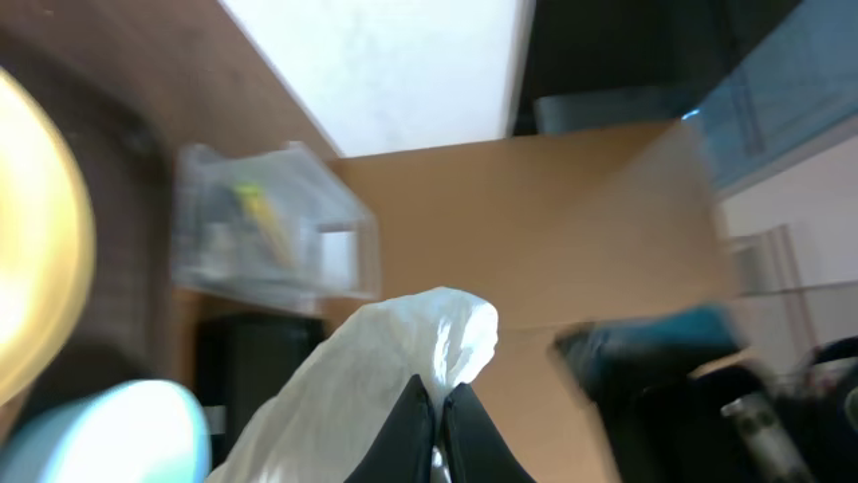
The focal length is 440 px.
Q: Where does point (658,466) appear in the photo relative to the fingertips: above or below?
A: below
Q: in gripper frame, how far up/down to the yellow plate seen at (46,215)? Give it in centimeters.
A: down by 2.6 cm
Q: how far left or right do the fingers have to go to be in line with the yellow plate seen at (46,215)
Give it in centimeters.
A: left by 22.8 cm
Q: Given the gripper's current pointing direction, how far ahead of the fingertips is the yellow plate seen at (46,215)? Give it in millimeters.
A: approx. 164 mm
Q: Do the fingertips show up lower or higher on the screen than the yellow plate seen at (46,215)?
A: lower
